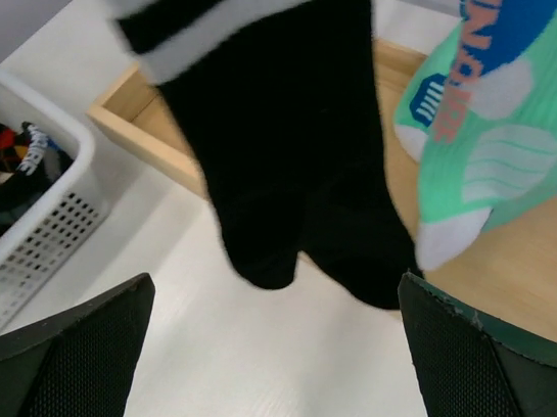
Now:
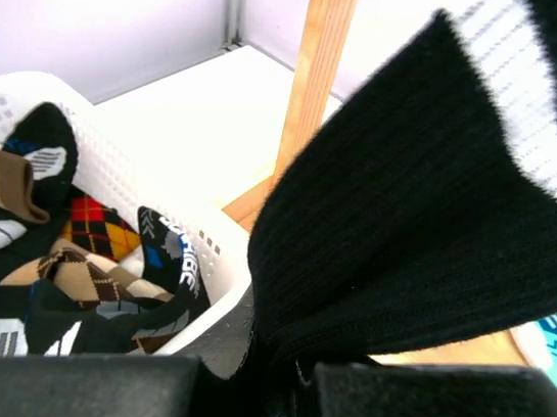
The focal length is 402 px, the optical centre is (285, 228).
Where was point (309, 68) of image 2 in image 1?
out of view
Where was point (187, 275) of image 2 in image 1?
[24, 164]
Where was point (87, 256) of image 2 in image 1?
[1, 176]
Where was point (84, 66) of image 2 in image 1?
[1, 14]
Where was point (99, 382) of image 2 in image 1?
on the gripper
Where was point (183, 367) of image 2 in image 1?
on the gripper
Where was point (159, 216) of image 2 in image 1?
[29, 125]
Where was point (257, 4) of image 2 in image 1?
out of view
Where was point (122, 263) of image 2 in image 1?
hidden
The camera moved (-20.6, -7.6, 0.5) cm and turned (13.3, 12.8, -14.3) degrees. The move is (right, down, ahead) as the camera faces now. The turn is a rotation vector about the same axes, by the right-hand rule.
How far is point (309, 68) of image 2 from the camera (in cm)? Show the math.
Match in image 1: out of view, so can't triangulate
Depth by eye ≈ 34.1 cm
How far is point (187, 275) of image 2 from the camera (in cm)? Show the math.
Match in image 1: (24, 164)
Lens distortion: small
Corrected for the turn = (24, 164) rotated by (-13.3, -12.8, 14.3) degrees = (-98, 170)
Disparity in x = -98 − 187 = -285 px
Pixels from centre = -98 − 285 = -383 px
Depth = (focal length × move right − pixels from centre × move ahead) ÷ disparity = (402 × (-20.6) − (-383) × 0.5) ÷ (-285) = (-8281.2 − (-191.5)) ÷ (-285) = -8089.7 ÷ (-285) = 28.4 cm
